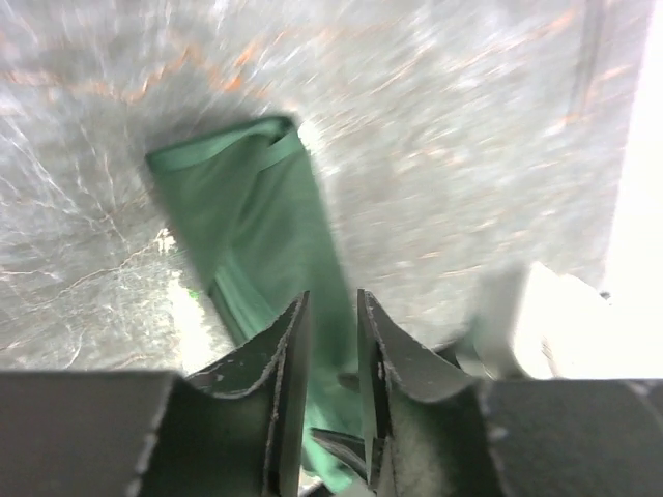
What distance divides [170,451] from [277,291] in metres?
0.206

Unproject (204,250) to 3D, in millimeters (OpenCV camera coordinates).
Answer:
(-69, 0, 212)

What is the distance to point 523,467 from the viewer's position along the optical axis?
0.103ft

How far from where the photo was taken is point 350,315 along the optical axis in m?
0.284

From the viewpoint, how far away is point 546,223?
1.561ft

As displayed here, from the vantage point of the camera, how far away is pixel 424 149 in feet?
1.032

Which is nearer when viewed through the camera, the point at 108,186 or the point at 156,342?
the point at 108,186

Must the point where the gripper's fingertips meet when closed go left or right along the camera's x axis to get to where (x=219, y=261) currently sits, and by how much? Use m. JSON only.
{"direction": "left", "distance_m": 0.061}

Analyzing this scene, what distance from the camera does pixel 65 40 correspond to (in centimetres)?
16.4

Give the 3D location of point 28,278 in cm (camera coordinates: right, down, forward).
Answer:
(-13.4, 1.2, 17.4)

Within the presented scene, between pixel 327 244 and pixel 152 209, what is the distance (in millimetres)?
107

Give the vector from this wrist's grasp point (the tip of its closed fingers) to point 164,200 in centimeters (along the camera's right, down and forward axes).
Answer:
(-8.5, -4.3, 5.3)

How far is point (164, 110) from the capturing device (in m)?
0.193

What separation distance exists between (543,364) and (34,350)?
20.8 cm

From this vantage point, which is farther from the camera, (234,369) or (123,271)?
(123,271)

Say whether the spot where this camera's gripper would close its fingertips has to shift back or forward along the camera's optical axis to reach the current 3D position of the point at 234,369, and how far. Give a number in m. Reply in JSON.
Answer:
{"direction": "back", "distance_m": 0.070}

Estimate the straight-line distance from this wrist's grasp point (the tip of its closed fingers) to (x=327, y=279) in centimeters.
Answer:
11.9

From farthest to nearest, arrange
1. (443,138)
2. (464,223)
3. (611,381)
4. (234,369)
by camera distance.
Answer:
(464,223) → (443,138) → (234,369) → (611,381)

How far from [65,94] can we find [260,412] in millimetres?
169

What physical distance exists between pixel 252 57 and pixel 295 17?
0.120 ft

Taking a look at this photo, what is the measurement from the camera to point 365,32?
0.838 ft

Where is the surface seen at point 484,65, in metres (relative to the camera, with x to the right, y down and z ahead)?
(0.123, -0.155, 0.338)

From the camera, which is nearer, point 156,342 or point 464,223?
point 156,342

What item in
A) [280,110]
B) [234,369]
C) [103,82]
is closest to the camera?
[234,369]

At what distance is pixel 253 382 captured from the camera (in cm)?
7.2

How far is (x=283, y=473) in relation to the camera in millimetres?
97

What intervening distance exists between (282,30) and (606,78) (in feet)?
1.505
